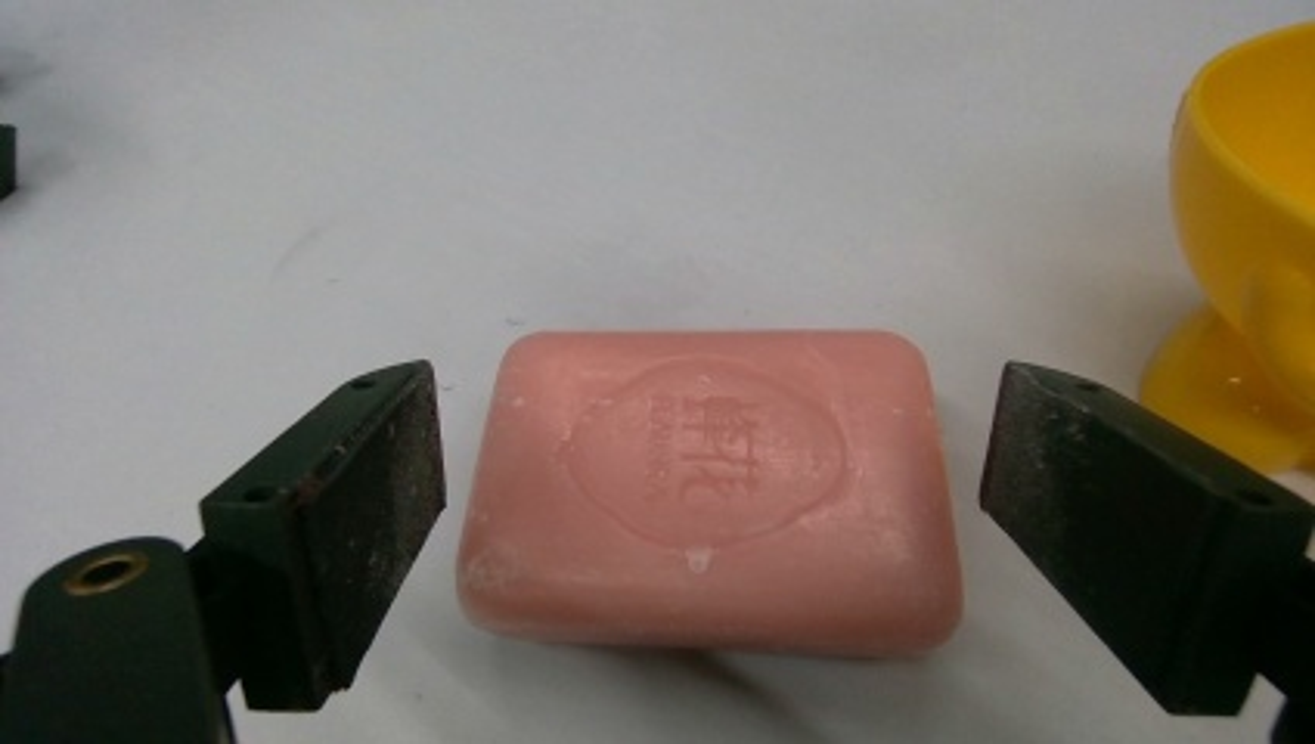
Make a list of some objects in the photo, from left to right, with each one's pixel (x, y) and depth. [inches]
- pink soap bar: [767, 491], 4.1 in
- yellow cup: [1239, 373], 4.7 in

